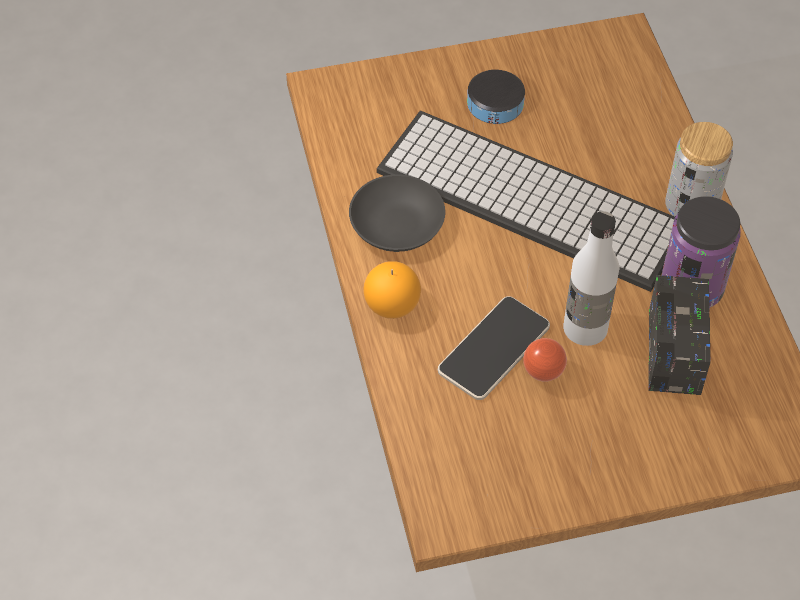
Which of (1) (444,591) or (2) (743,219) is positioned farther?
(2) (743,219)

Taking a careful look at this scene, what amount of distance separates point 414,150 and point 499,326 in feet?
1.07

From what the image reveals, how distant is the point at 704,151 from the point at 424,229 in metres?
0.40

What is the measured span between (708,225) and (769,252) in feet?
3.44

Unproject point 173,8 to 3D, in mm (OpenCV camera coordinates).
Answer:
(-492, -633, 3443)

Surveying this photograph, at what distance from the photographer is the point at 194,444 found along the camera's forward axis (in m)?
2.81

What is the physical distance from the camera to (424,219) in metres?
2.24

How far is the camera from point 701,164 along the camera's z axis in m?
2.14

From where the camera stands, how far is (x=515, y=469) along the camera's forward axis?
2013mm

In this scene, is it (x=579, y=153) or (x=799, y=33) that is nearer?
(x=579, y=153)

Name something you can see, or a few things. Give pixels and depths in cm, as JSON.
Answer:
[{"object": "ball", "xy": [545, 359], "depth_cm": 204.8}, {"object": "phone", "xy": [493, 348], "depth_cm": 211.1}]

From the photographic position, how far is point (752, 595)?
2637mm

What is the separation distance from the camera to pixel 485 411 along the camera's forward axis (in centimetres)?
206.3

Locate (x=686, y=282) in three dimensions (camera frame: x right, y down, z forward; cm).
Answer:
(37.7, -2.3, 208.6)

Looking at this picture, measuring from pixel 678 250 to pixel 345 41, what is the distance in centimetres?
147.7

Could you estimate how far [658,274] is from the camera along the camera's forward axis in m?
2.18

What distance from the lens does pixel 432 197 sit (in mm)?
2242

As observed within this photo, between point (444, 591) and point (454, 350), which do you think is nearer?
point (454, 350)
